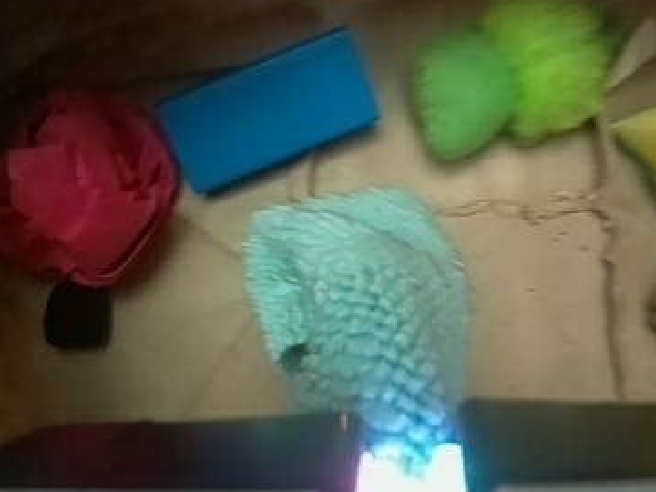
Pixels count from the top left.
Question: how wide is the blue block, more than 40 mm? True or false?
Answer: False.

Question: Guess the length of the blue block.
Answer: 63 mm.

Question: The blue block is how far from the camera?
Answer: 183 mm.

